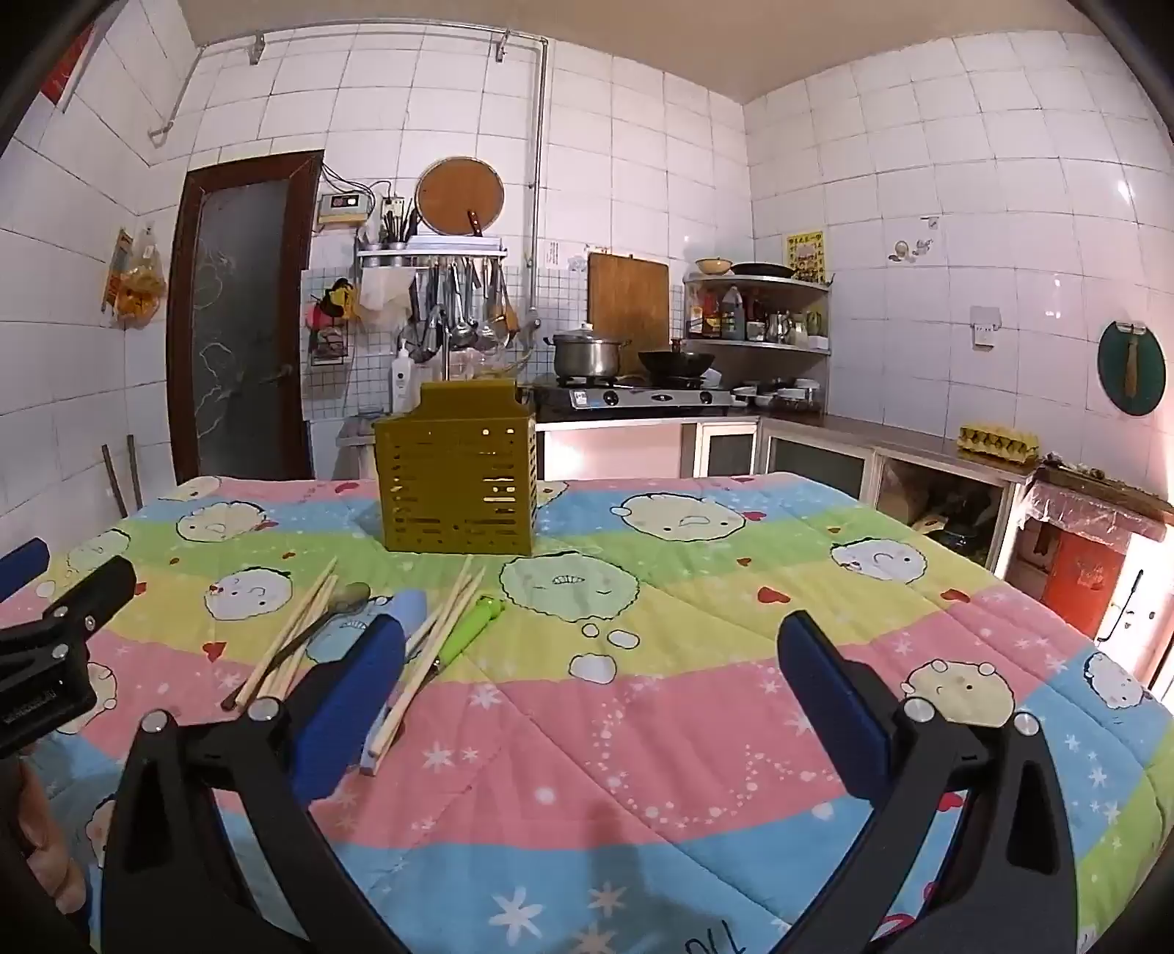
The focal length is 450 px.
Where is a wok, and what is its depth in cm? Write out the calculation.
Pixel: (675, 359)
Edges: (643, 365), (711, 365)
Size in the image = 711 - 643 = 68 px
Physical size ~ 27.7 cm
Depth = focal length * physical size / size in the image = 450 * 27.7 / 68 = 183.3 cm
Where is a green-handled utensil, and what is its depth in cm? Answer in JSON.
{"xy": [469, 629], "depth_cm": 29.3}
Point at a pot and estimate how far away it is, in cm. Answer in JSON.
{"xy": [587, 357], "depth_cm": 154.9}
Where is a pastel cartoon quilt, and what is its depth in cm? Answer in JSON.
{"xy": [660, 698], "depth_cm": 23.1}
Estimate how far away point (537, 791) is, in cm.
16.8
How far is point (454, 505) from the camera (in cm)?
41.5
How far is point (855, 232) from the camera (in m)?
1.65
